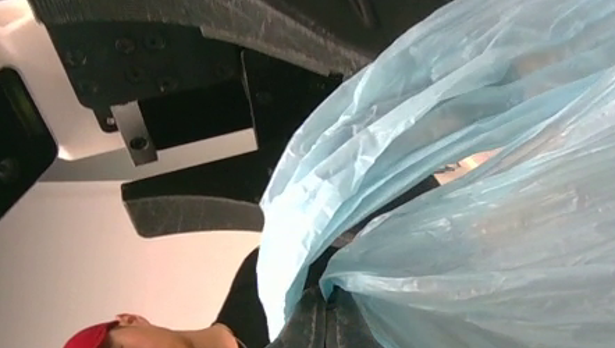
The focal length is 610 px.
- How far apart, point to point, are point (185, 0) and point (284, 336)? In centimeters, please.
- 8.7 centimeters
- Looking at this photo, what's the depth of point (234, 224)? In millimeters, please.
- 214 millimeters
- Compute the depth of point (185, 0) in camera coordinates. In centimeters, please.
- 14.9 centimeters
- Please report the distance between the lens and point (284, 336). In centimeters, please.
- 10.3 centimeters
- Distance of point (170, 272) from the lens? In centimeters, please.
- 225.5 centimeters
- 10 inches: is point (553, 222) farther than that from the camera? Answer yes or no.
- No
